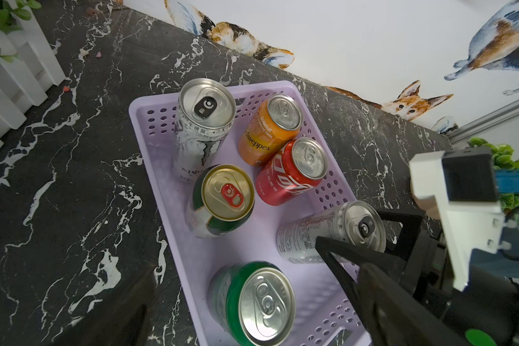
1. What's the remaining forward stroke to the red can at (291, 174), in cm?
16.2
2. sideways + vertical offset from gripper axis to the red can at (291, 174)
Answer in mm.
39 right; 50 down
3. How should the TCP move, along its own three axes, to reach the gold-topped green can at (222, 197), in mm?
36 left; 38 down; 103 forward
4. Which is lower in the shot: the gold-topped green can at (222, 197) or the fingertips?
The fingertips.
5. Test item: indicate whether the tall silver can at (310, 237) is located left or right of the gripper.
right
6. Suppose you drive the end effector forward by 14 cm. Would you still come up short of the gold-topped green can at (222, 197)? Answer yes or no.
No.
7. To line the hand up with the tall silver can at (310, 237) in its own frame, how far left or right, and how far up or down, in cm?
6.1 right; 10.7 down
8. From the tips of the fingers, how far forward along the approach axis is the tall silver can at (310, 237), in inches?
4.8
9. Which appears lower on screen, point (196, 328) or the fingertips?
Point (196, 328).
